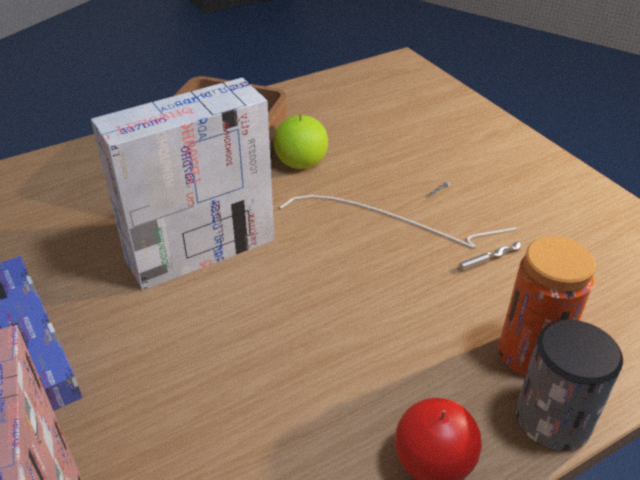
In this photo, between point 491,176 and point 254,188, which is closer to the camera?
point 254,188

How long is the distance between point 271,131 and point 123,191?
1.088ft

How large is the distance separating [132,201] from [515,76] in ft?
8.36

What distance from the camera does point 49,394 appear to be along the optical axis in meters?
0.68

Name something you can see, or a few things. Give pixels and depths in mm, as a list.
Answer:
- can (568,384): 596 mm

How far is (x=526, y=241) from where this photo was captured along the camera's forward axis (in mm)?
888

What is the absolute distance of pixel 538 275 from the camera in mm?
642

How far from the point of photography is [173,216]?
0.78 meters

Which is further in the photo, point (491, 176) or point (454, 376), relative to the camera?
point (491, 176)

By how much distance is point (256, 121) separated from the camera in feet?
2.50

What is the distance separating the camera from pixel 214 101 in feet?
2.46

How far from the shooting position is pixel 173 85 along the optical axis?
289.9cm

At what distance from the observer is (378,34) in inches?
129.03

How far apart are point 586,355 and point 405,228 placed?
34.4cm

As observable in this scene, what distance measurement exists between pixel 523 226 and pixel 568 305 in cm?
27.8

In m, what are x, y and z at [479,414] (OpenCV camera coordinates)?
(0.159, 0.174, 0.690)

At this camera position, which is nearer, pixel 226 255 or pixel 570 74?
pixel 226 255

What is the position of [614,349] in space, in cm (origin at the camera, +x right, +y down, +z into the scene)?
(26.0, 9.7, 61.2)
